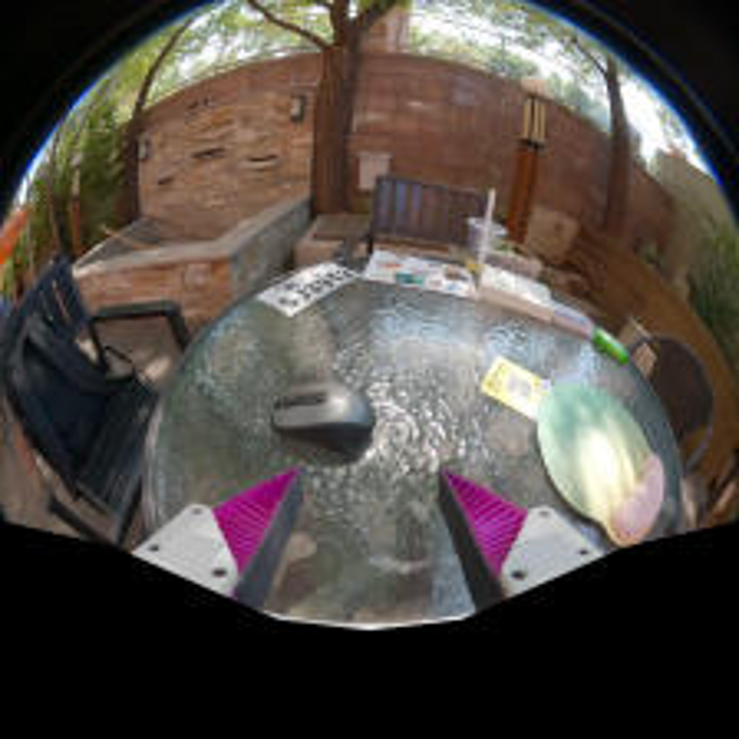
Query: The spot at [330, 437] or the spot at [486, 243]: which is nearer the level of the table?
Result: spot at [330, 437]
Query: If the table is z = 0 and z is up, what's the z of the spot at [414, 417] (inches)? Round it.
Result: 0
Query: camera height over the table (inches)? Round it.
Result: 9
